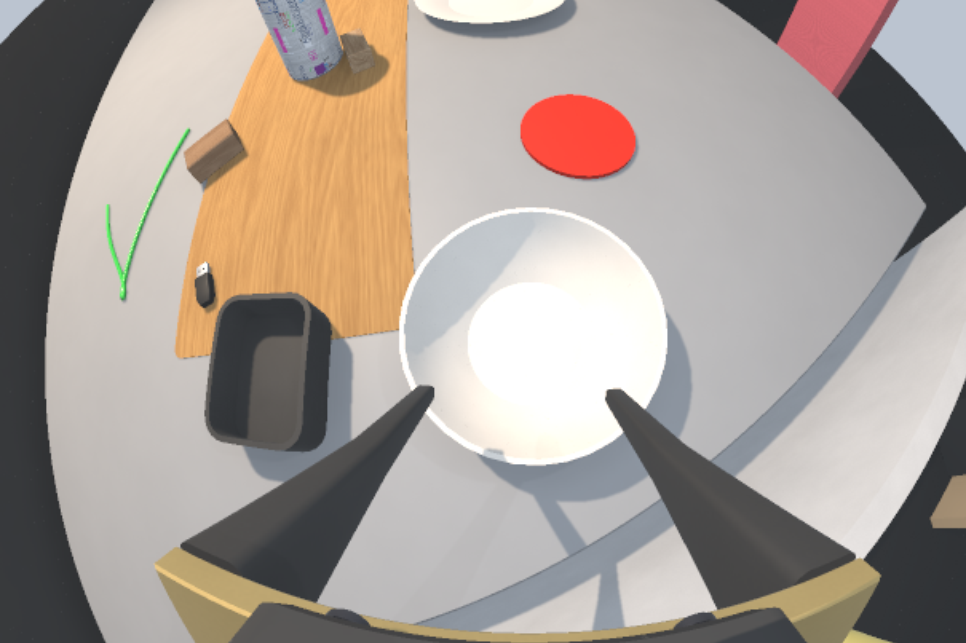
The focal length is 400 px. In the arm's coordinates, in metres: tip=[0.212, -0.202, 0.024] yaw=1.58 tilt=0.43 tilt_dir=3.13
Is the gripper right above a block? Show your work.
Block: pixel (213, 150)
Going straight down, the gripper lands at: (517, 410)
Gap right in the image: about -0.286 m
Gap up in the image: about 0.197 m
Image right, in the arm's axes = (cos(yaw), sin(yaw)) = (cos(1.58), sin(1.58)) = (-0.009, 1.000)
Image up, in the arm's axes = (-sin(yaw), cos(yaw)) = (-1.000, -0.009)
Move = gap right * image right + gap up * image up = -0.286 * (-0.009, 1.000) + 0.197 * (-1.000, -0.009) = (-0.194, -0.288) m
New position = tip + move = (0.212, -0.202) + (-0.194, -0.288) = (0.018, -0.490) m
Distance to move = sqrt((-0.194)^2 + (-0.288)^2) = 0.347 m
Lined up (within 0.02 m)? 0.347 >= 0.02, so no
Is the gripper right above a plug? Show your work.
Plug: pixel (205, 286)
Going straight down, the gripper lands at: (517, 410)
Gap right in the image: about -0.240 m
Gap up in the image: about 0.067 m
Image right, in the arm's axes = (cos(yaw), sin(yaw)) = (cos(1.58), sin(1.58)) = (-0.009, 1.000)
Image up, in the arm's axes = (-sin(yaw), cos(yaw)) = (-1.000, -0.009)
Move = gap right * image right + gap up * image up = -0.240 * (-0.009, 1.000) + 0.067 * (-1.000, -0.009) = (-0.065, -0.241) m
New position = tip + move = (0.212, -0.202) + (-0.065, -0.241) = (0.147, -0.443) m
Distance to move = sqrt((-0.065)^2 + (-0.241)^2) = 0.250 m
Lined up (within 0.02 m)? 0.250 >= 0.02, so no
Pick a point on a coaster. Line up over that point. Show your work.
Coaster: pixel (577, 136)
Going straight down, the gripper lands at: (517, 410)
Gap right in the image: about 0.045 m
Gap up in the image: about 0.209 m
Image right, in the arm's axes = (cos(yaw), sin(yaw)) = (cos(1.58), sin(1.58)) = (-0.009, 1.000)
Image up, in the arm's axes = (-sin(yaw), cos(yaw)) = (-1.000, -0.009)
Move = gap right * image right + gap up * image up = 0.045 * (-0.009, 1.000) + 0.209 * (-1.000, -0.009) = (-0.209, 0.043) m
New position = tip + move = (0.212, -0.202) + (-0.209, 0.043) = (0.003, -0.159) m
Distance to move = sqrt((-0.209)^2 + 0.043^2) = 0.213 m
Lined up before moving (within 0.02 m)? 0.213 >= 0.02, so no
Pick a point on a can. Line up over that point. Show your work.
Can: pixel (299, 19)
Going straight down, the gripper lands at: (517, 410)
Gap right in the image: about -0.211 m
Gap up in the image: about 0.313 m
Image right, in the arm's axes = (cos(yaw), sin(yaw)) = (cos(1.58), sin(1.58)) = (-0.009, 1.000)
Image up, in the arm's axes = (-sin(yaw), cos(yaw)) = (-1.000, -0.009)
Move = gap right * image right + gap up * image up = -0.211 * (-0.009, 1.000) + 0.313 * (-1.000, -0.009) = (-0.311, -0.214) m
New position = tip + move = (0.212, -0.202) + (-0.311, -0.214) = (-0.099, -0.416) m
Distance to move = sqrt((-0.311)^2 + (-0.214)^2) = 0.378 m
Lined up before moving (within 0.02 m)? 0.378 >= 0.02, so no
